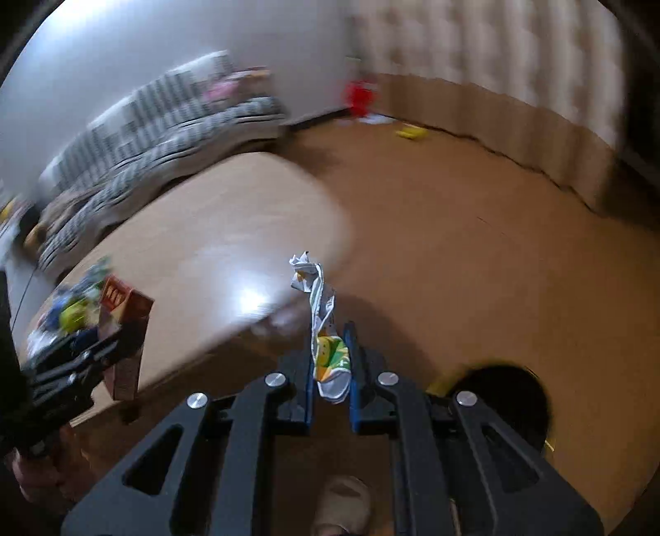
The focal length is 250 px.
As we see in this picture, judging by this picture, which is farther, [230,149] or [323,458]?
[230,149]

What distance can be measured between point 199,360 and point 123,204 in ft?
3.689

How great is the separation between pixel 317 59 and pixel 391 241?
71.27 inches

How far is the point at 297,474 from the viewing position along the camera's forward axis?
0.476 meters

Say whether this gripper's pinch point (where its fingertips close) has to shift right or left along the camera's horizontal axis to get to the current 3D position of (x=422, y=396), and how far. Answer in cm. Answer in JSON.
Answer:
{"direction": "right", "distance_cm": 2.7}

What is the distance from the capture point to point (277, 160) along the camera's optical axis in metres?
0.513

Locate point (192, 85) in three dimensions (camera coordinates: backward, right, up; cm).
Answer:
(-111.9, -90.1, 119.6)

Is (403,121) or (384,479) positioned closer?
(384,479)

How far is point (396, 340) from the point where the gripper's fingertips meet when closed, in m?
0.596

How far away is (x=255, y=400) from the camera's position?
2.62 inches

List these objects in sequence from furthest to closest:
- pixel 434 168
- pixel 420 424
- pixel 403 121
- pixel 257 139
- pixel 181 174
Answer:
pixel 403 121 → pixel 434 168 → pixel 257 139 → pixel 181 174 → pixel 420 424

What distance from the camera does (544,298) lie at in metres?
0.631

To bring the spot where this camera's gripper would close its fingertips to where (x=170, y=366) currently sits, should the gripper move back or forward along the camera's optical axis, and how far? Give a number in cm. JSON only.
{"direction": "forward", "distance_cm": 10.1}

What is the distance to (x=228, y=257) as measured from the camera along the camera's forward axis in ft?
1.077

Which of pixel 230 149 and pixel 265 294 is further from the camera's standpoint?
pixel 230 149

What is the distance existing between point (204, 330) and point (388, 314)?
573mm

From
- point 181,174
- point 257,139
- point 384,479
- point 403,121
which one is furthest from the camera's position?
point 403,121

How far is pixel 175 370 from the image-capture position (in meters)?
0.229

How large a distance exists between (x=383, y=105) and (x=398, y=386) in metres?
2.336

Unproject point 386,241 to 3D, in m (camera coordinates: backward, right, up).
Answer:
(-0.925, 0.204, 0.105)

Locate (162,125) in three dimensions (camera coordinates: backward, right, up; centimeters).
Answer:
(-113.4, -106.2, 91.3)

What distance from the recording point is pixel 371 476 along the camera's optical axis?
0.448m

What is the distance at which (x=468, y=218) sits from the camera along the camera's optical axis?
929 mm

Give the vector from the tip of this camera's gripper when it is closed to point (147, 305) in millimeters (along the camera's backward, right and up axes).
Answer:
(-19, -135, 10)

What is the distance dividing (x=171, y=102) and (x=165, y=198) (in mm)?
1208

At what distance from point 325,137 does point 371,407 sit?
6.577ft

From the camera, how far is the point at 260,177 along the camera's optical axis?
0.475 m
